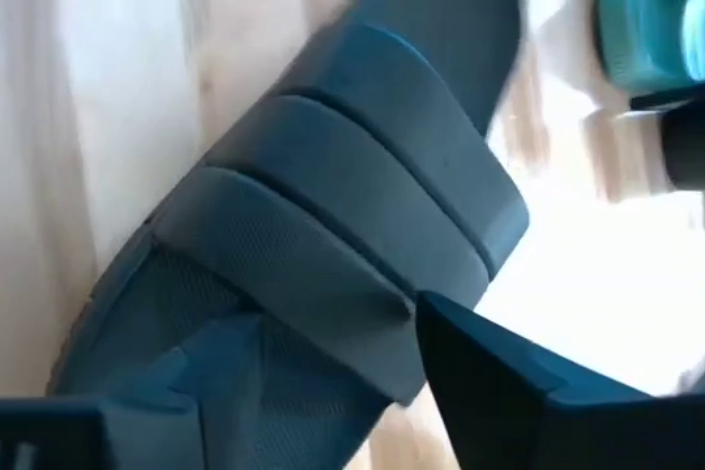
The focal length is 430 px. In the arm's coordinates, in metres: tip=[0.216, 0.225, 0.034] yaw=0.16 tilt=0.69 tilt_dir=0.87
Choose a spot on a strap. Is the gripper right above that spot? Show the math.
Strap: pixel (405, 353)
Spot straight below the gripper: (350, 309)
Offset right in the picture ≈ 0.010 m
Offset up in the picture ≈ -0.011 m
Picture right, in the arm's axes = (cos(yaw), sin(yaw)) = (cos(0.16), sin(0.16)) = (0.987, 0.159)
Picture up, in the arm's axes = (-sin(yaw), cos(yaw)) = (-0.159, 0.987)
Move = offset right · picture right + offset up · picture up = 0.010 · (0.987, 0.159) + (-0.011) · (-0.159, 0.987) = (0.012, -0.009) m
Goal = tip + move = (0.216, 0.225) + (0.012, -0.009) = (0.228, 0.216) m
Distance to move = √(0.012² + (-0.009)²) = 0.015 m
Lined up (within 0.02 m)? 0.015 < 0.02, so yes
